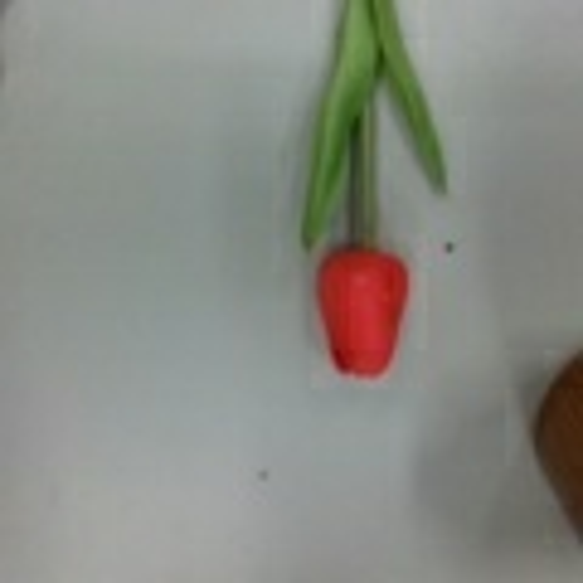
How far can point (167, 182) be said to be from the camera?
26.6cm

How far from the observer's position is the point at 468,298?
28.2 cm

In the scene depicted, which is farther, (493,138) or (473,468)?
(473,468)

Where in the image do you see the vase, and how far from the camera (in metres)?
(565,444), 0.271 metres

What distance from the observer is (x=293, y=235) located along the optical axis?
10.74 inches

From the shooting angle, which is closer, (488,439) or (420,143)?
(420,143)

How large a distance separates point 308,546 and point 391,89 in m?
0.19

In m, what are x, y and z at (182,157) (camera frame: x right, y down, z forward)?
(-0.047, -0.056, 0.263)

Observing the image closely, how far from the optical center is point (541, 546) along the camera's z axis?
322 millimetres

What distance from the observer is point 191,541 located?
0.32 metres

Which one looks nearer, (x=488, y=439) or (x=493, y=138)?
(x=493, y=138)

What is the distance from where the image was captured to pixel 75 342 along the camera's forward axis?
0.29 m

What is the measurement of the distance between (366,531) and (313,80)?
7.40 inches

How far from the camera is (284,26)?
0.814 feet

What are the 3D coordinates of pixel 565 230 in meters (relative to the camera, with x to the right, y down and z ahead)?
(0.092, -0.031, 0.273)

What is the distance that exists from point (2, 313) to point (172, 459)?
0.290 ft

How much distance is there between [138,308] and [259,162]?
2.90 inches

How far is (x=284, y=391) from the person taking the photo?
29.6 cm
